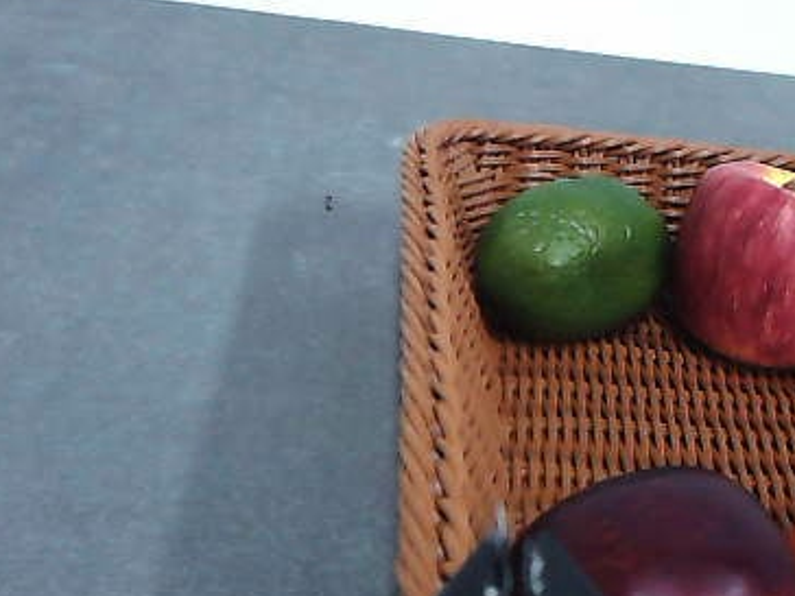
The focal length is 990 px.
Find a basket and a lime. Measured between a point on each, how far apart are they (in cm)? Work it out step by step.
Basket: pixel (509, 422), depth ≈ 32.5 cm
Lime: pixel (573, 252), depth ≈ 33.6 cm
Offset across the image ≈ 6.1 cm
Depth offset = 33.6 - 32.5 = 1.1 cm
Distance = sqrt(offset across the image^2 + depth offset^2) = sqrt(6.1^2 + 1.1^2) = 6.2 cm
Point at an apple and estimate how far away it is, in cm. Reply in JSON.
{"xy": [776, 243], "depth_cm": 33.4}
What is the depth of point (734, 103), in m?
0.675
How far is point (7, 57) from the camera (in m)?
0.553
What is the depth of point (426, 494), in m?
0.212
